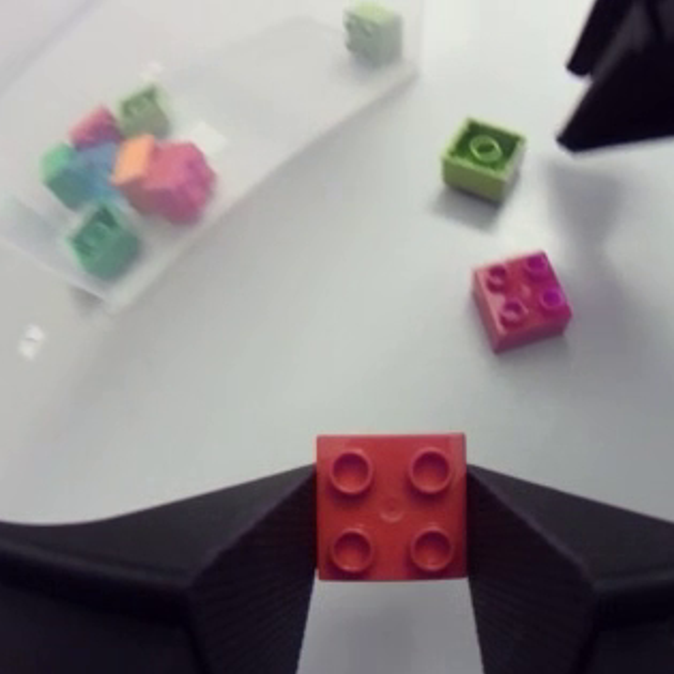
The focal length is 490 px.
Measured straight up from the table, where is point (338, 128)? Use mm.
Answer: 0 millimetres.
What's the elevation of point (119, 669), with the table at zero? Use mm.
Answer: 148 millimetres.
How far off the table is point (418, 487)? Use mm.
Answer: 87 millimetres.
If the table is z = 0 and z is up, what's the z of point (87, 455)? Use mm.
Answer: 0 millimetres.
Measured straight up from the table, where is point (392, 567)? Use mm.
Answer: 84 millimetres.
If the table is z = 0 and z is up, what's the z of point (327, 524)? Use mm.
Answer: 86 millimetres.
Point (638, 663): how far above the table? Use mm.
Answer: 142 millimetres.
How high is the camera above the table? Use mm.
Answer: 188 millimetres.
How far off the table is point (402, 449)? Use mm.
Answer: 86 millimetres.
